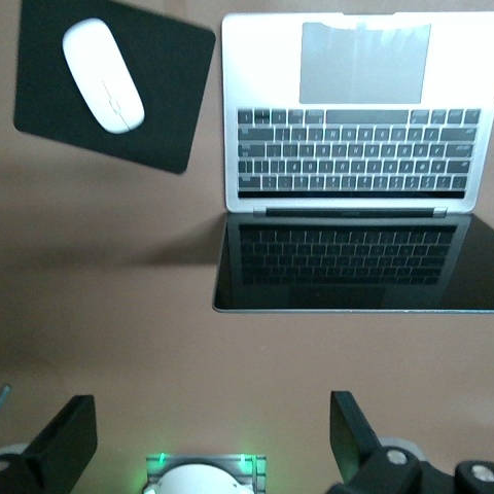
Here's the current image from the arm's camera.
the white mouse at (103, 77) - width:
56 millimeters
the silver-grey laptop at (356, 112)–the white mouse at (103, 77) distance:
276 millimeters
